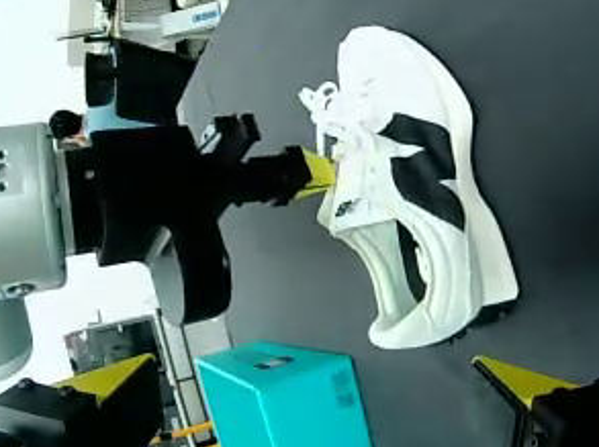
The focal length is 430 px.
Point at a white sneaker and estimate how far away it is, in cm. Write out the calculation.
Location: (397, 119)
Endpoints: (322, 206), (470, 166)
Size in pixels = √((470 − 322)² + (206 − 166)²) = 153 px
Physical size ≈ 12.5 cm
Depth = focal length × physical size ÷ size in pixels = 430 × 12.5 ÷ 153 = 35.1 cm
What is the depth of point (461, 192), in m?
0.330
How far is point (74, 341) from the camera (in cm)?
234.8
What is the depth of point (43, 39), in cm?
298.3
